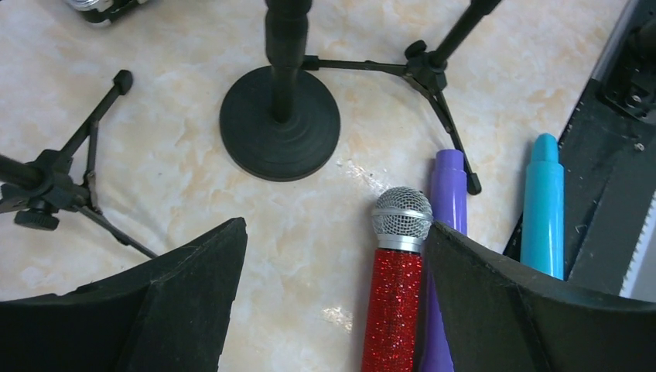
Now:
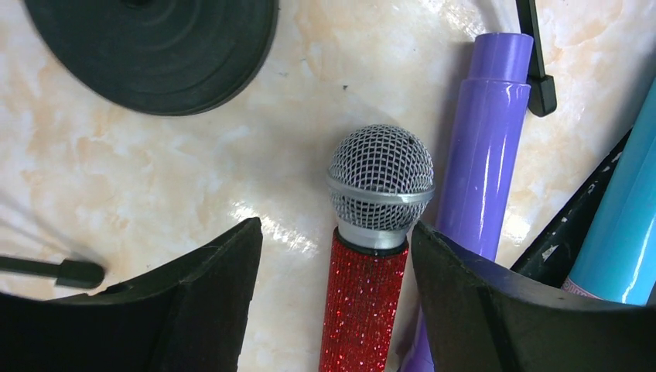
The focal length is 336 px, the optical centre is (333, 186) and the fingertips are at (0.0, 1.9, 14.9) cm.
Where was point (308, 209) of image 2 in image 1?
[349, 246]
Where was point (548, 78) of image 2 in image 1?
[474, 174]
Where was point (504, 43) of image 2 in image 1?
[450, 153]
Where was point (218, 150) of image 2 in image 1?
[297, 203]
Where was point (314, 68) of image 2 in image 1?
[355, 164]
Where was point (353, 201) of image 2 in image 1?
[395, 216]
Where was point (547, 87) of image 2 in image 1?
[474, 178]
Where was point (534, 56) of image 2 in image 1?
[465, 163]
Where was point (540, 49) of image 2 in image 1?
[467, 159]
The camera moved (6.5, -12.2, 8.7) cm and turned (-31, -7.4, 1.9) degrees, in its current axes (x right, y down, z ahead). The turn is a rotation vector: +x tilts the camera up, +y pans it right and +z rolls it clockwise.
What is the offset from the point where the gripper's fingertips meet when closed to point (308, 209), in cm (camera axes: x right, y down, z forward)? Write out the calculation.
Same point in image 1: (349, 246)
Lens distortion: small
Corrected for the turn = (349, 246) rotated by (31, 7.4, -1.9) degrees = (395, 56)
Parallax in y = 56 − 209 = -153 px
Pixels from centre = 56 − 186 = -130 px
Depth = (focal length × move down − pixels from centre × move ahead) / parallax = (336 × (-12.2) − (-130) × 8.7) / (-153) = (-4099.2 − (-1131)) / (-153) = -2968.2 / (-153) = 19.4 cm
Right of the camera = (x − centre x) × depth / focal length = (308 − 333) × 19.4 / 336 = -1.4 cm
Down from the camera = (y − centre y) × depth / focal length = (209 − 186) × 19.4 / 336 = 1.3 cm
From the fingertips = (right, down, depth) − fingertips = (-1.4, 1.3, 19.4) − (0.0, 1.9, 14.9) = (-1.4, -0.6, 4.5) cm
Between the fingers? no
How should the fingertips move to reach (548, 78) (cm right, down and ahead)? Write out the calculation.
Same point in image 1: (474, 174)
Lens distortion: small
Corrected for the turn = (474, 174) rotated by (31, 7.4, -1.9) degrees = (561, -50)
Parallax in y = -50 − 78 = -128 px
Pixels from centre = -50 − 186 = -236 px
Depth = (focal length × move down − pixels from centre × move ahead) / parallax = (336 × (-12.2) − (-236) × 8.7) / (-128) = (-4099.2 − (-2053.2)) / (-128) = -2046 / (-128) = 16.0 cm
Right of the camera ≈ 10.4 cm
Down from the camera ≈ -5.2 cm
From the fingertips = (right, down, depth) − fingertips = (10.4, -5.2, 16.0) − (0.0, 1.9, 14.9) = (10.4, -7.1, 1.1) cm
Between the fingers? no
